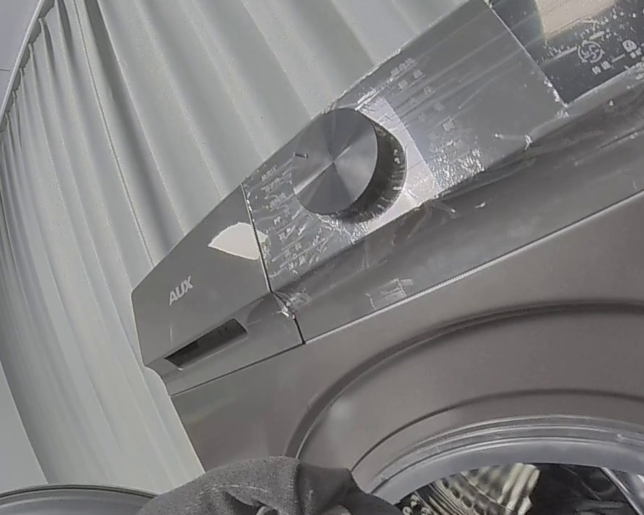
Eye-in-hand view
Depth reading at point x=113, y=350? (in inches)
54.7 inches.
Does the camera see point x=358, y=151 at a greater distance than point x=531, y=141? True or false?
True.
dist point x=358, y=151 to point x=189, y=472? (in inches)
55.7 inches.
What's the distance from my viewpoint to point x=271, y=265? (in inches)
9.5 inches.
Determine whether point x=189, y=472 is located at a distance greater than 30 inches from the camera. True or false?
True.
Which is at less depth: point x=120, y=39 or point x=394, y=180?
Point x=394, y=180.
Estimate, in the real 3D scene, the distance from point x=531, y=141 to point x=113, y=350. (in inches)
63.9 inches.
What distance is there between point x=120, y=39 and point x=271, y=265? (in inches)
57.0 inches.
